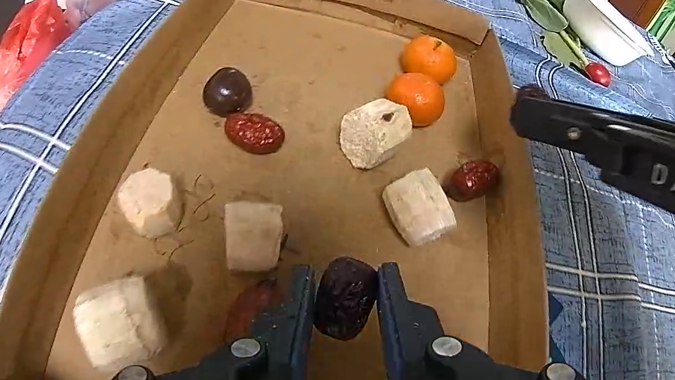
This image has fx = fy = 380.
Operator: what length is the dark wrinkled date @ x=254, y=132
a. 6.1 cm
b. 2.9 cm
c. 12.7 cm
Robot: b
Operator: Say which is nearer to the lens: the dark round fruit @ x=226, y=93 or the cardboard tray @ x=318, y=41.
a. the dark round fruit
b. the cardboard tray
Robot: a
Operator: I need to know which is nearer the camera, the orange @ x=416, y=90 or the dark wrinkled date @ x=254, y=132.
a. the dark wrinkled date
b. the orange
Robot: a
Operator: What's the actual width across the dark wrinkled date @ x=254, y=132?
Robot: 2.0 cm
